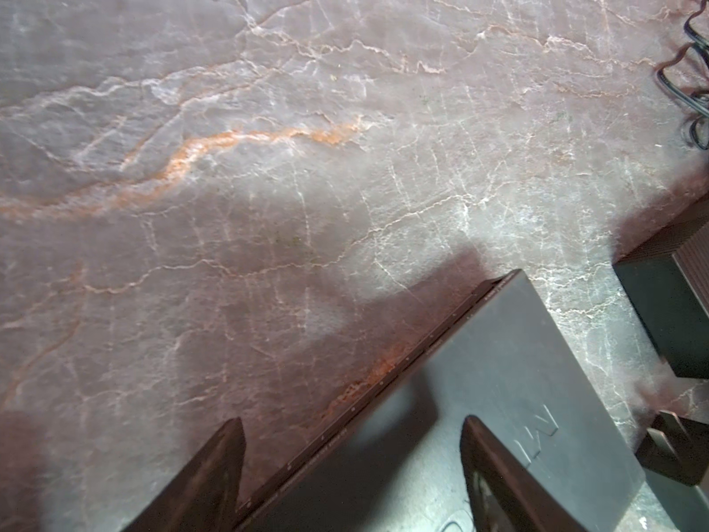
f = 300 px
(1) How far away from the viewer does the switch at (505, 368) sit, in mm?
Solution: ~117 millimeters.
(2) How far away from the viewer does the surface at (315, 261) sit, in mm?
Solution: ~126 millimeters.
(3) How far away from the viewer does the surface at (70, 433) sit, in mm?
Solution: ~96 millimeters.
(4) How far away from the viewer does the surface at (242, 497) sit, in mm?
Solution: ~108 millimeters.
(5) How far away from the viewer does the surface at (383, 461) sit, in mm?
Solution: ~99 millimeters.
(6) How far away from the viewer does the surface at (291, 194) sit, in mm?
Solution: ~127 millimeters.
